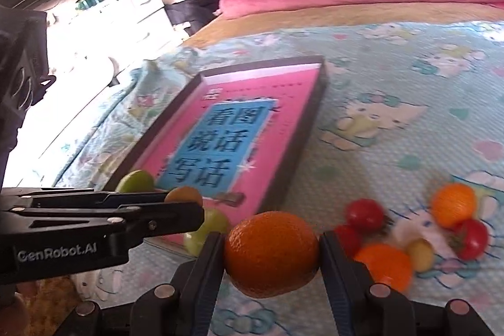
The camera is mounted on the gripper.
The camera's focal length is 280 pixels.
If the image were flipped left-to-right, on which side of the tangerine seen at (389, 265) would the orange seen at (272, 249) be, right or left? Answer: Right
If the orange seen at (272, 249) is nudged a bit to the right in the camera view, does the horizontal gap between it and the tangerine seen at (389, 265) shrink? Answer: Yes
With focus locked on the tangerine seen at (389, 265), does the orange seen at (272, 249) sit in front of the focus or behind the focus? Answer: In front of the focus
